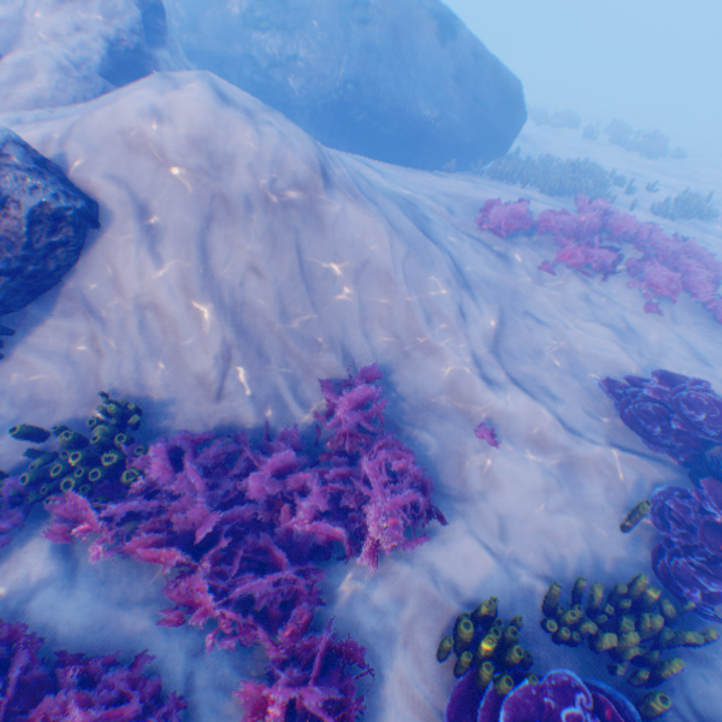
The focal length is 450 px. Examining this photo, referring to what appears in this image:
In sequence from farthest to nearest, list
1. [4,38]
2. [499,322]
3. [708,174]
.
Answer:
[708,174]
[4,38]
[499,322]

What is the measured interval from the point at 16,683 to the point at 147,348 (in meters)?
3.71

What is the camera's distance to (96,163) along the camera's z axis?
6366 millimetres

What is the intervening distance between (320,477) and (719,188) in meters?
24.2

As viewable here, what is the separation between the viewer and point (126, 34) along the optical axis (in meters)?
9.87

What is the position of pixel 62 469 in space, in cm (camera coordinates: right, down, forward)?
(-363, 130, 577)

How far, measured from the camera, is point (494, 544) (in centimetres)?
612

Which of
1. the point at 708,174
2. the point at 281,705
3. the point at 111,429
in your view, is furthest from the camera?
the point at 708,174

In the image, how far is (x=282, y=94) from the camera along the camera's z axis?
15.0 m

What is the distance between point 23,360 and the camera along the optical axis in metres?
6.52

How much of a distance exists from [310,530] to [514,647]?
2606 millimetres

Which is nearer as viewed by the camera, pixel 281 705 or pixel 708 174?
pixel 281 705

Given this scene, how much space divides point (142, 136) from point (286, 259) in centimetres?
261

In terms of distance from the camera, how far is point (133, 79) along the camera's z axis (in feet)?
35.0

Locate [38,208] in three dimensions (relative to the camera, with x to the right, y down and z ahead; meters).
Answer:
(-4.01, -1.92, 5.72)

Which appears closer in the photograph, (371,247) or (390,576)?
(390,576)

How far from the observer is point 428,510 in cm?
620

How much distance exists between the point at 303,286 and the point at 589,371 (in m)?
5.85

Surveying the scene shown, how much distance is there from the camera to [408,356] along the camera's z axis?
783 centimetres

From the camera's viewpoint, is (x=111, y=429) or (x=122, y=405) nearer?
(x=111, y=429)

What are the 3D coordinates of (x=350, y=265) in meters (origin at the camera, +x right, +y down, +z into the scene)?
(-0.16, -1.57, 7.28)

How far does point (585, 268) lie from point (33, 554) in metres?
11.6

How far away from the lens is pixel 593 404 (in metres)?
8.22
